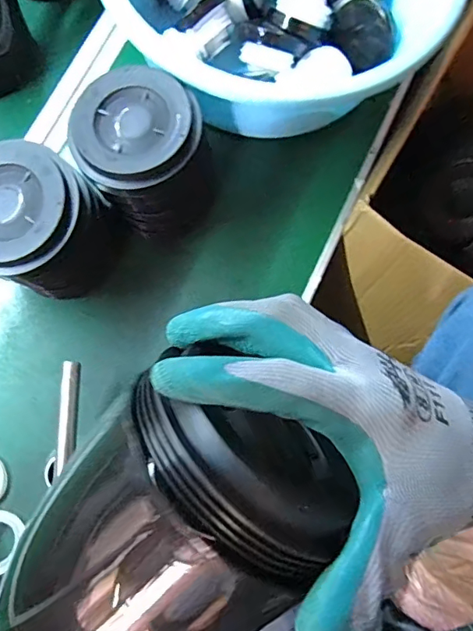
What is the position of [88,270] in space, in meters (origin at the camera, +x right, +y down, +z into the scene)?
(-0.165, -0.050, 0.534)

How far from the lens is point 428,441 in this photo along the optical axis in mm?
206

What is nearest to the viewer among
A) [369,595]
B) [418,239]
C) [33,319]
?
[369,595]

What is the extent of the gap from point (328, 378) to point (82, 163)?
0.34 m

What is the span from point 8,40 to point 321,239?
0.42m

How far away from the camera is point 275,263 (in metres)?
0.60

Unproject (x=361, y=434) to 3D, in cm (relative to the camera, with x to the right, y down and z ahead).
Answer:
(5.0, 4.8, 20.0)

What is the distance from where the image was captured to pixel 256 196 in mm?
605

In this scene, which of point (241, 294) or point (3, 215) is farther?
point (241, 294)

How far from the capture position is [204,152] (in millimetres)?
577

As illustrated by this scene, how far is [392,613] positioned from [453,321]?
0.29m

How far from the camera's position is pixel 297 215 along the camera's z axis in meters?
0.62

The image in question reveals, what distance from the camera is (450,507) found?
20.6cm

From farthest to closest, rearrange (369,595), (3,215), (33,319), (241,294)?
(241,294) → (33,319) → (3,215) → (369,595)

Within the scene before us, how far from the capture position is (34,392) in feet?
1.62

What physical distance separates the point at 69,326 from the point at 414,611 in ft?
1.47

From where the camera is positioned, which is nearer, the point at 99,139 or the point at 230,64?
the point at 99,139

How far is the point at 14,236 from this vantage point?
415 mm

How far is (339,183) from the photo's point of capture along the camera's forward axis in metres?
0.62

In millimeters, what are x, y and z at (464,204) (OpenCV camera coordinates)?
(316, -152, 719)

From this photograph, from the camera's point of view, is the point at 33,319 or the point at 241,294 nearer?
the point at 33,319

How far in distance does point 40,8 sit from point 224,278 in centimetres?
42.4

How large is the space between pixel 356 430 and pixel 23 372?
404 millimetres
